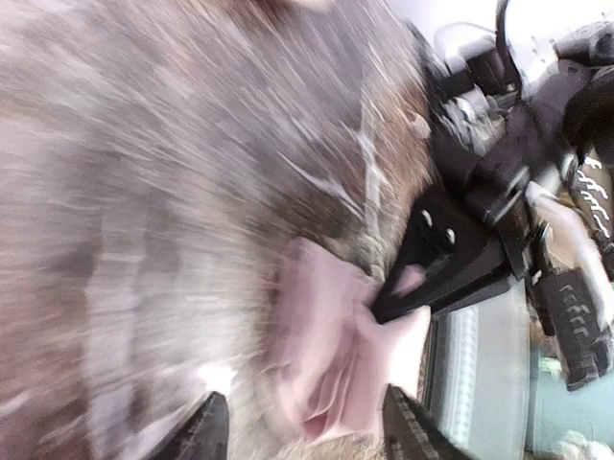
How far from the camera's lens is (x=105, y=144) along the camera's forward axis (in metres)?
0.11

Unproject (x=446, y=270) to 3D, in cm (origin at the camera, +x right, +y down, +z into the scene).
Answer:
(7.1, 1.9, 14.8)

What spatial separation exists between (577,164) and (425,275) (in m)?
0.12

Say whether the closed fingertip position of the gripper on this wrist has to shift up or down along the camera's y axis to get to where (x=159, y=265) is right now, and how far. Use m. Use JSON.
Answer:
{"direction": "up", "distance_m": 0.041}

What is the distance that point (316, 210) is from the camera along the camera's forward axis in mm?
190

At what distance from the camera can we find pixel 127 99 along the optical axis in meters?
0.12

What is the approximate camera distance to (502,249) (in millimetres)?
140

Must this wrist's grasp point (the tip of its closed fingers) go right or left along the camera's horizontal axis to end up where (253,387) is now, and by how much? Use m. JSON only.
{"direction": "left", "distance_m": 0.022}

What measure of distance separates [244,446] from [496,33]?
0.53m

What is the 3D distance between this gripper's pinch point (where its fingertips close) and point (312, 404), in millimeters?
66

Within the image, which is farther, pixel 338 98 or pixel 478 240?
pixel 338 98

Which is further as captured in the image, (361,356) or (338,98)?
(338,98)

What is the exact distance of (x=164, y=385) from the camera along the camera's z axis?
10.6 centimetres

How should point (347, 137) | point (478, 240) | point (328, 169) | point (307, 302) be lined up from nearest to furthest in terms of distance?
point (478, 240) < point (307, 302) < point (328, 169) < point (347, 137)

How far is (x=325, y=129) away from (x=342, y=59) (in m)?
0.10

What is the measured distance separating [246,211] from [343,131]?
118mm

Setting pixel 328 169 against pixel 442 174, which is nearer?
pixel 442 174

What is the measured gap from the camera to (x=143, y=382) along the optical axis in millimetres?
101

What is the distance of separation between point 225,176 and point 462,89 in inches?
17.27

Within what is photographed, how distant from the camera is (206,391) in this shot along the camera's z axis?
0.12 metres

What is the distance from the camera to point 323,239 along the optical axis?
7.41 inches

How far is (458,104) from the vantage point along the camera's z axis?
46.4 cm

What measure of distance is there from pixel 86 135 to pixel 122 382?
0.305 ft

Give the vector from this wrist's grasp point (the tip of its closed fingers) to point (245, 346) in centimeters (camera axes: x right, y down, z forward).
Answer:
(-2.6, -0.4, 4.3)

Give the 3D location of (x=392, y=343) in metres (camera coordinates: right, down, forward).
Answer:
(0.047, 0.057, 0.155)

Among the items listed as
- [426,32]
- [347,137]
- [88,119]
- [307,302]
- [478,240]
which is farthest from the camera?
[426,32]

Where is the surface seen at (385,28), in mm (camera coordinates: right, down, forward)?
(123, -290, 398)
